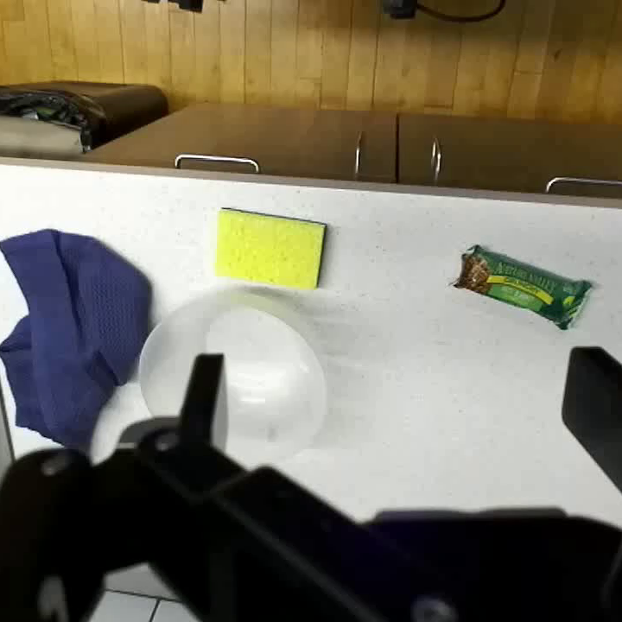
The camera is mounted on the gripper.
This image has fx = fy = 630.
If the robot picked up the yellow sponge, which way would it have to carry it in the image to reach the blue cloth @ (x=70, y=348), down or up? Down
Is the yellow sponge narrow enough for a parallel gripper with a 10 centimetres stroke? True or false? True
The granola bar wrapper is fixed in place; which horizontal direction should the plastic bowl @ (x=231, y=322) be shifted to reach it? Right
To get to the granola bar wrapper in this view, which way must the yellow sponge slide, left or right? Right
